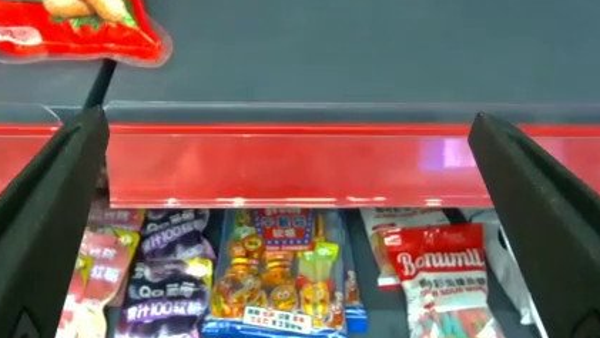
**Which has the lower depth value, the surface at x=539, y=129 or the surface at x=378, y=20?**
the surface at x=539, y=129

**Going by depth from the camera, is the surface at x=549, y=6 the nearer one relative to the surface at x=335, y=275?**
yep

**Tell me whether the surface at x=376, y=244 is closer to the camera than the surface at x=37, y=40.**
nope

